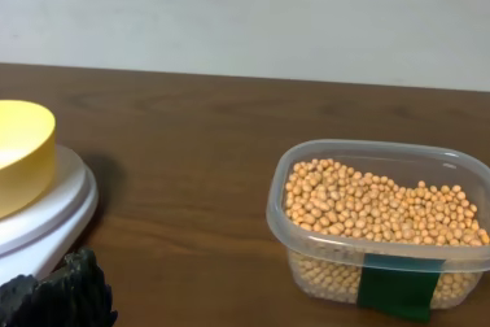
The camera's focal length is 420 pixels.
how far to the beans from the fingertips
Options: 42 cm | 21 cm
21 cm
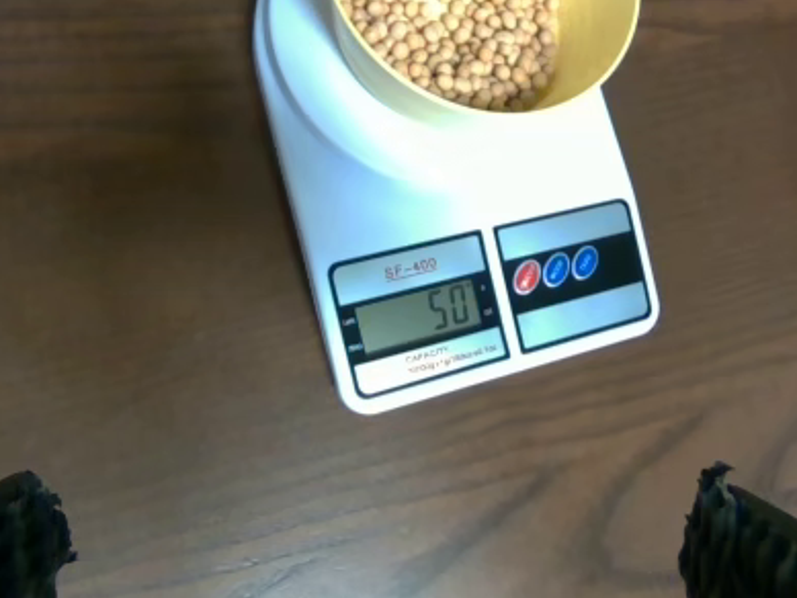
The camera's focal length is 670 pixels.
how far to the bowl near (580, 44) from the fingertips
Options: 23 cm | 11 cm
23 cm
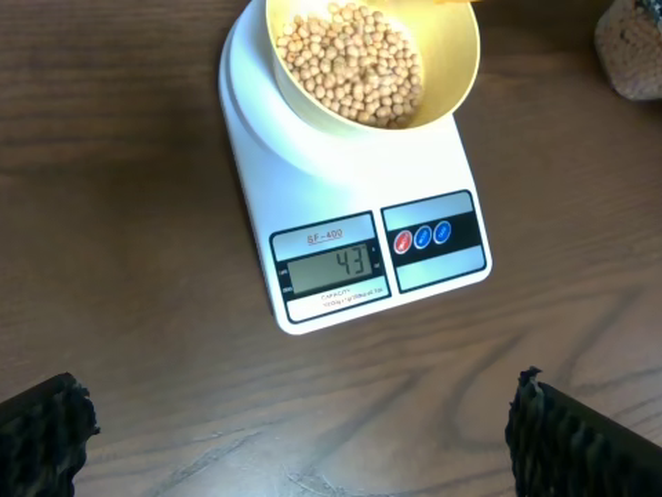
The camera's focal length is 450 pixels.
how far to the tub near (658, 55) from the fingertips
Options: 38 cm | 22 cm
38 cm
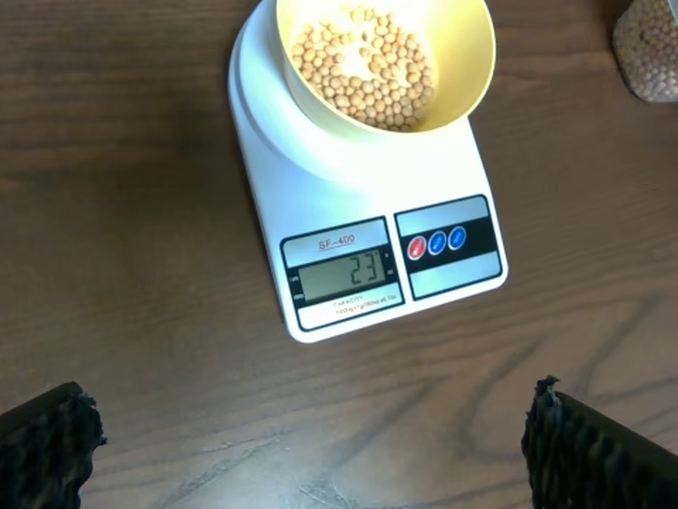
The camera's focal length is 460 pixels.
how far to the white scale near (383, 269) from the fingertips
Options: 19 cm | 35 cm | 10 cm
19 cm
